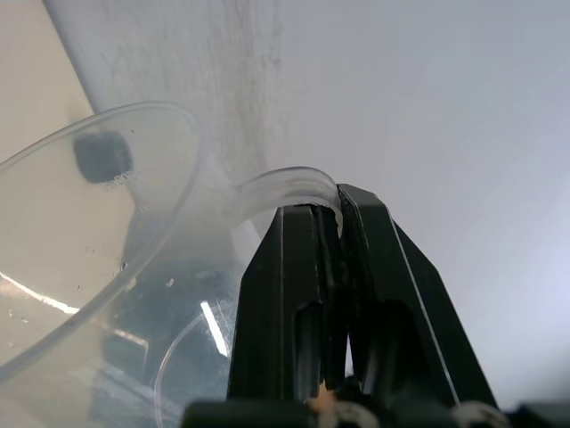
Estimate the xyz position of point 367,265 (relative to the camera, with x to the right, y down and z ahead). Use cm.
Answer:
(1.5, 0.9, 6.2)

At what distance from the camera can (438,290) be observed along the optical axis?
6.2 cm

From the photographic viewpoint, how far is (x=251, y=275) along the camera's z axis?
6.6 cm

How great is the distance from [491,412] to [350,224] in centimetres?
3.9

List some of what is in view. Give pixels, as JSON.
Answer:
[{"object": "clear cup", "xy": [89, 267]}]

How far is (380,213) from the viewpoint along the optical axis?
0.240ft

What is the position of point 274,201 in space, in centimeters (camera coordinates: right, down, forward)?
(-0.3, -0.2, 8.8)

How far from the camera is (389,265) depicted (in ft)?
0.205

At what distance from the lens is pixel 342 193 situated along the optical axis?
82mm

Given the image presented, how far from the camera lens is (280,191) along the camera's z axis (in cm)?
8.8

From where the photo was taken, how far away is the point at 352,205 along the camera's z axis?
0.075 metres

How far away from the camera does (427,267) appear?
65 millimetres
